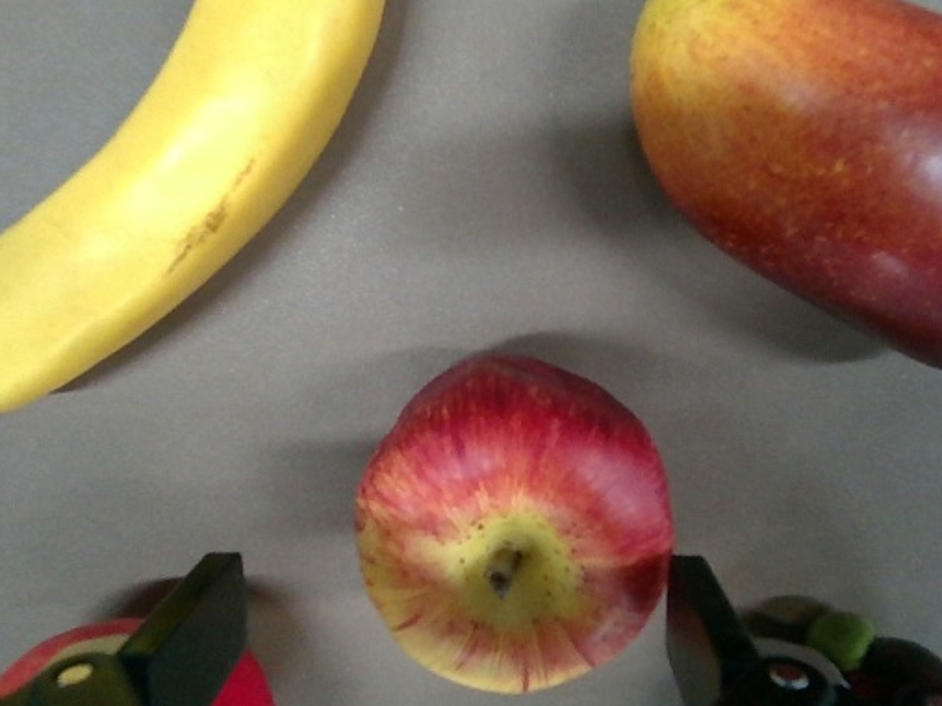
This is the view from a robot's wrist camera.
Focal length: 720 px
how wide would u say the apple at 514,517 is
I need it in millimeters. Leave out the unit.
66
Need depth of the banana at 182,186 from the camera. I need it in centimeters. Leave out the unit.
15.6
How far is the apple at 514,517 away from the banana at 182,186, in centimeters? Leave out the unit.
10.0
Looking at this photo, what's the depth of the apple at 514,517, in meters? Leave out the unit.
0.139
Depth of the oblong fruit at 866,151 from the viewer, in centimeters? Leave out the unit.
13.4
